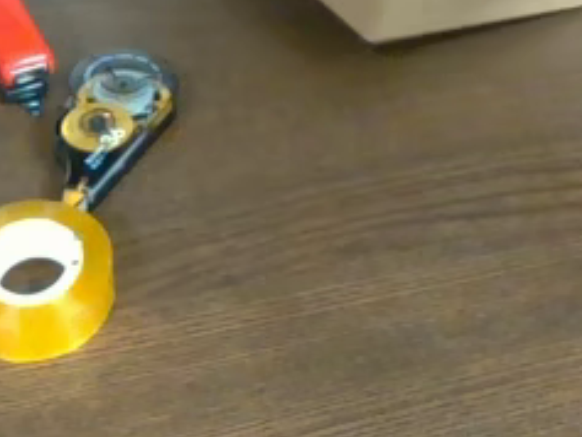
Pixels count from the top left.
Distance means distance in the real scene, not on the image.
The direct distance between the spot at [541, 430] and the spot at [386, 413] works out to 51 mm.
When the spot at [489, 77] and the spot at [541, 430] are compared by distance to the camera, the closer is the spot at [541, 430].
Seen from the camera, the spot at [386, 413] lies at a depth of 262 mm.
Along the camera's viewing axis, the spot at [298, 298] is 289 mm out.
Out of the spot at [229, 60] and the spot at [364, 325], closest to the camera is the spot at [364, 325].
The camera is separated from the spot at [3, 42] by 323 mm.
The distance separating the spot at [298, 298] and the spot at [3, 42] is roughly 161 mm.
